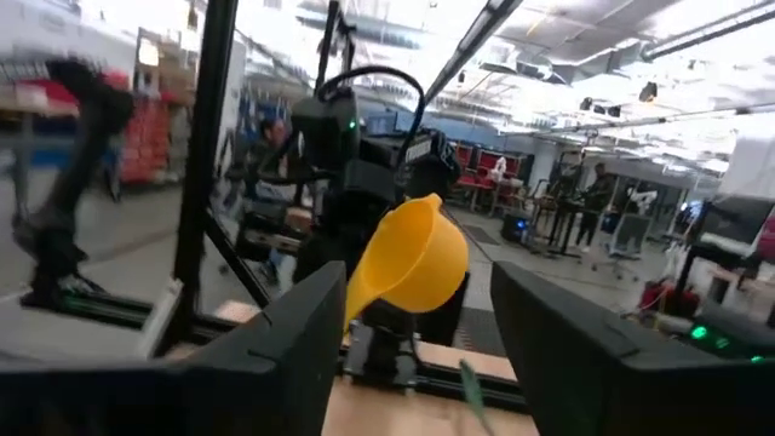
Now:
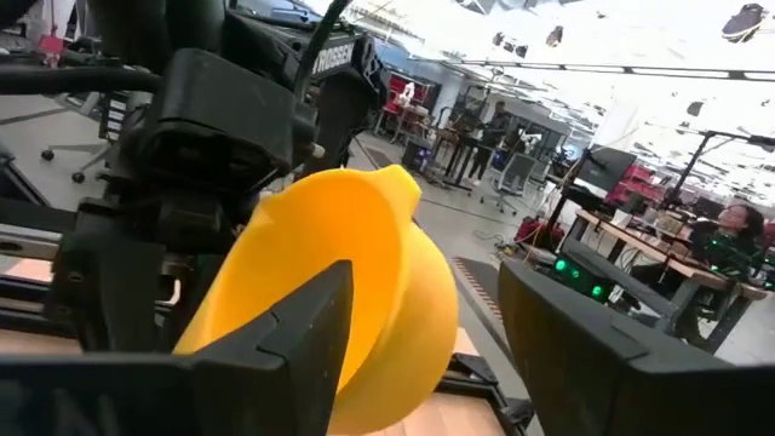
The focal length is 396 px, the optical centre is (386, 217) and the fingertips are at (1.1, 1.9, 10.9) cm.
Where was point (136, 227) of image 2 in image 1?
[331, 235]
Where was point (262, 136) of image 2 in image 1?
[382, 191]
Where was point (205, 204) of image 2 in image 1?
[358, 227]
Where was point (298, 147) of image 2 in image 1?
[398, 195]
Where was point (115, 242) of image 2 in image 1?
[325, 242]
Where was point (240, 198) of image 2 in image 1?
[373, 223]
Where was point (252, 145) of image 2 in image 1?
[378, 195]
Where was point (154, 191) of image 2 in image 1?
[337, 221]
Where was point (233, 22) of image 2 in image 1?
[363, 143]
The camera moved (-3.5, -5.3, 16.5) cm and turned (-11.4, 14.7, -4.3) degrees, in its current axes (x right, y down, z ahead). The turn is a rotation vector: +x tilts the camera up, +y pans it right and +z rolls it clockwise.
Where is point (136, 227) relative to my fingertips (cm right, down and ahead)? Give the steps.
Match in image 1: (331, 235)
Lens distortion: small
Without the rotation = (331, 235) rotated by (11.4, -14.7, 4.3) degrees = (221, 145)
Disparity in x = 221 − 136 = 85 px
Pixels from centre = 221 − 386 = -165 px
Depth = (focal length × move right − pixels from centre × move ahead) ÷ disparity = (396 × (-3.5) − (-165) × 16.5) ÷ 85 = (-1386 − (-2722.5)) ÷ 85 = 1336.5 ÷ 85 = 15.7 cm
Right of the camera ≈ -10.1 cm
Down from the camera ≈ 0.4 cm
From the fingertips = (right, down, depth) − fingertips = (-10.1, 0.4, 15.7) − (1.1, 1.9, 10.9) = (-11.2, -1.5, 4.8) cm
Between the fingers? no
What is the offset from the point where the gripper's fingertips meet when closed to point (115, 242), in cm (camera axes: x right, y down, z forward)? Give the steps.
Match in image 1: (325, 242)
Lens distortion: small
Without the rotation = (325, 242) rotated by (11.4, -14.7, 4.3) degrees = (214, 152)
Disparity in x = 214 − 115 = 99 px
Pixels from centre = 214 − 386 = -172 px
Depth = (focal length × move right − pixels from centre × move ahead) ÷ disparity = (396 × (-3.5) − (-172) × 16.5) ÷ 99 = (-1386 − (-2838)) ÷ 99 = 1452 ÷ 99 = 14.7 cm
Right of the camera = (x − centre x) × depth ÷ focal length = (115 − 386) × 14.7 ÷ 396 = -10.1 cm
Down from the camera = (y − centre y) × depth ÷ focal length = (242 − 217) × 14.7 ÷ 396 = 0.9 cm
From the fingertips = (right, down, depth) − fingertips = (-10.1, 0.9, 14.7) − (1.1, 1.9, 10.9) = (-11.2, -1.0, 3.8) cm
Between the fingers? no
